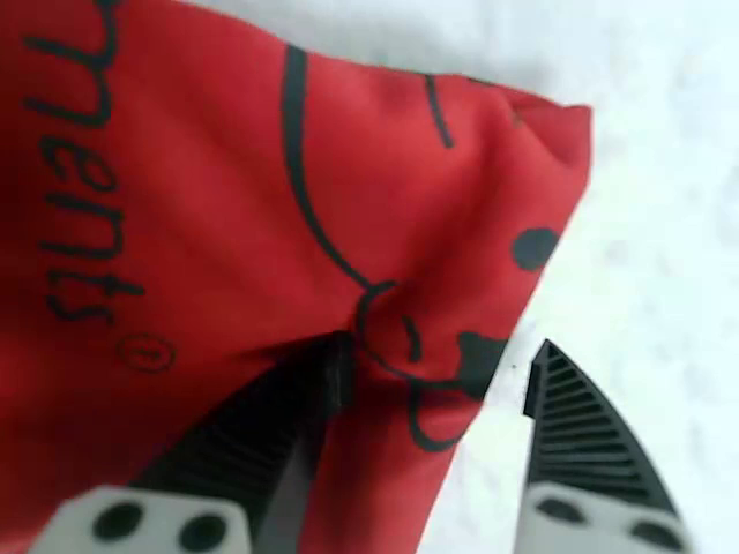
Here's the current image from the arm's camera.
1. distance from camera to the red shirt near (232, 208)?
A: 17 centimeters
B: 4 centimeters
C: 11 centimeters
D: 7 centimeters
C
2. Could you estimate how far point (676, 286) is from the camera?
A: 12 centimeters
B: 4 centimeters
C: 20 centimeters
D: 7 centimeters
A
3. Quick one: depth of point (361, 262)?
A: 11 centimeters
B: 5 centimeters
A
4. is the camera less than 8 centimeters away from point (448, 372)
A: No
B: Yes
A
5. How far is point (334, 44) from me, looking through this camera?
A: 10 centimeters
B: 15 centimeters
C: 6 centimeters
D: 24 centimeters
A
6. Give me the range from the camera to point (460, 359).
A: 7 centimeters
B: 12 centimeters
B
